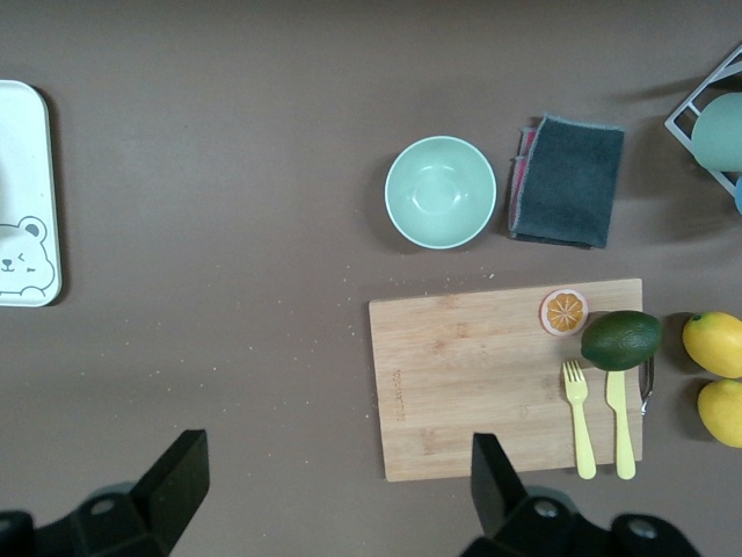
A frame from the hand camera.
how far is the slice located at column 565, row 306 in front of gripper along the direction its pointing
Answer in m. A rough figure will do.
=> 0.37 meters
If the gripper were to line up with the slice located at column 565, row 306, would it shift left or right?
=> Right
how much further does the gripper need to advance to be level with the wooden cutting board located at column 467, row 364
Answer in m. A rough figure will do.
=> 0.38 meters
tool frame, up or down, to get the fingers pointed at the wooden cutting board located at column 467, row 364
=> Down
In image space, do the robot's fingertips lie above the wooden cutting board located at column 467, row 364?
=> No
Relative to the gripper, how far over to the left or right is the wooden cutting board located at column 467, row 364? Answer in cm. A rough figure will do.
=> 13 centimeters to the right
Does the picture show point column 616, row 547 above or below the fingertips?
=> Below
